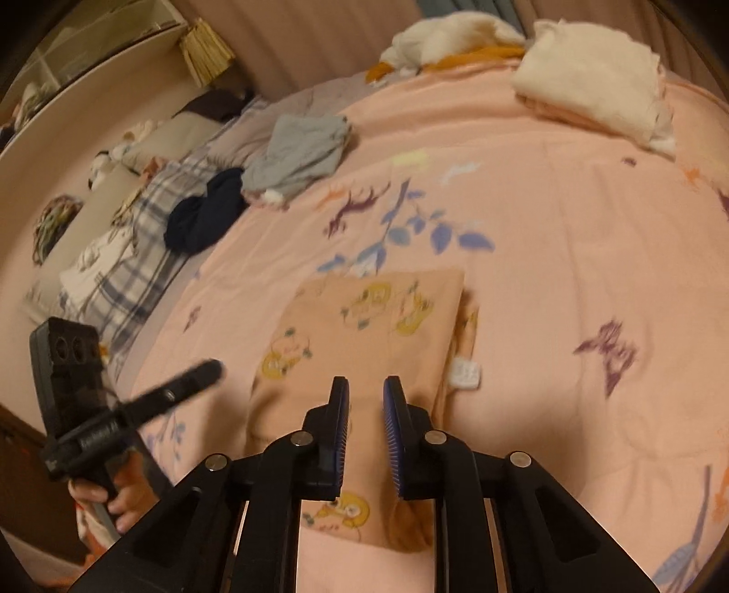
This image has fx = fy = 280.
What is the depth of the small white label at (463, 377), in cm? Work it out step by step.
Physical span ≈ 2.1 cm
Endpoints: (462, 389), (467, 359)
Apparent span = sqrt((467 - 462)^2 + (389 - 359)^2) = 30 px
Distance = focal length * physical span / apparent span = 280 * 2.1 / 30 = 19.6 cm
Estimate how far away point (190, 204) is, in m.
0.629
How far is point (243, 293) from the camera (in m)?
0.406
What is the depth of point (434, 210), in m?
0.309
